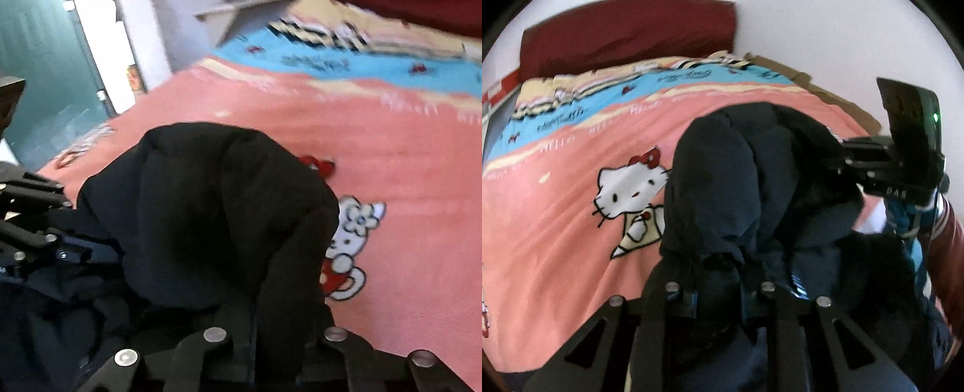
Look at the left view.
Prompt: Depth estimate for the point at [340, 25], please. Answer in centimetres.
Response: 84.8cm

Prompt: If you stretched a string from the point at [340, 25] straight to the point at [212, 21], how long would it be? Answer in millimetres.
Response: 529mm

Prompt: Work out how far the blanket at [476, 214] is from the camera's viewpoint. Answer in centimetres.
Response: 23.6cm

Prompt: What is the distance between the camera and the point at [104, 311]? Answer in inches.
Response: 6.9in

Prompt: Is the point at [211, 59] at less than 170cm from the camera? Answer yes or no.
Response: yes

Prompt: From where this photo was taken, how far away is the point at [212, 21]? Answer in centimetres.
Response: 105.4cm

